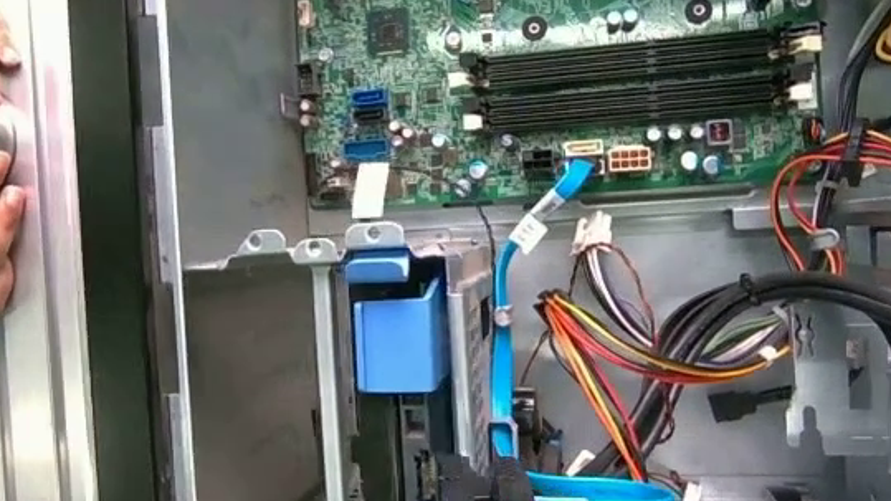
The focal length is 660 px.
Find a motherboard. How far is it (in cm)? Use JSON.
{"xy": [526, 0], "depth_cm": 31.1}
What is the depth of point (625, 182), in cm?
30.4
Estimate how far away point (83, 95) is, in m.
0.182
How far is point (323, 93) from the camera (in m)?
0.329
